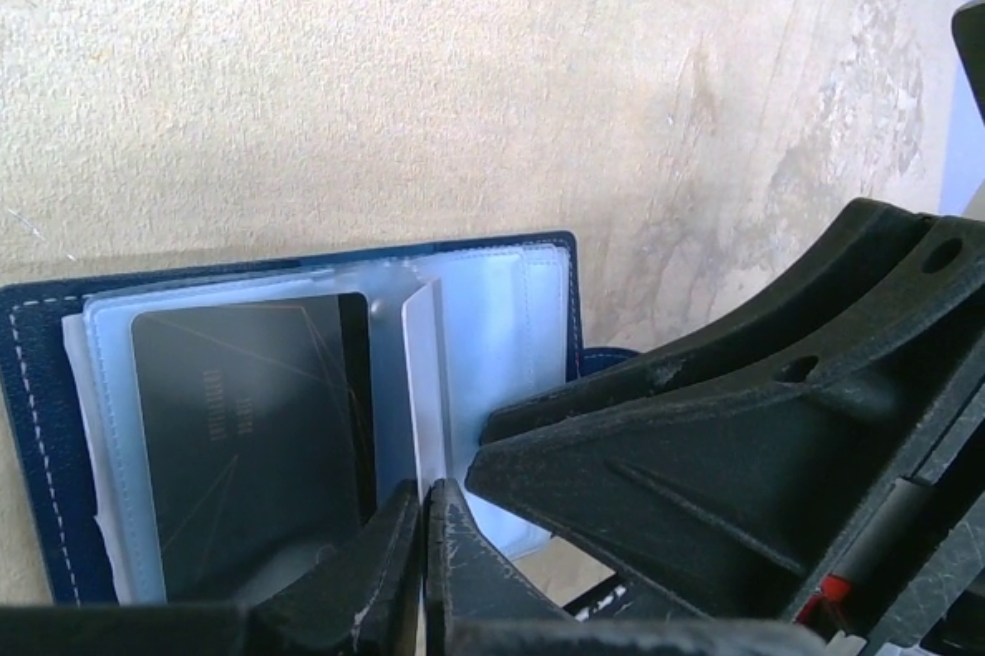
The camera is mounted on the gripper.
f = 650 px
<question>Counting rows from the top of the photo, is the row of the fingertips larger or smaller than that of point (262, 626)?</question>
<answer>The row number is smaller for the fingertips.</answer>
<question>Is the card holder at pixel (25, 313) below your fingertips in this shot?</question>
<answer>No.</answer>
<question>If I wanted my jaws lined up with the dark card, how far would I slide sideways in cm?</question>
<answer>Best guess: 3.6 centimeters left.</answer>
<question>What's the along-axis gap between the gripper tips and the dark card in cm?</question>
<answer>0.9 centimeters along the approach axis.</answer>
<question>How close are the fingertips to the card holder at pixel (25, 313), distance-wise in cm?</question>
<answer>Looks like 8.6 centimeters.</answer>
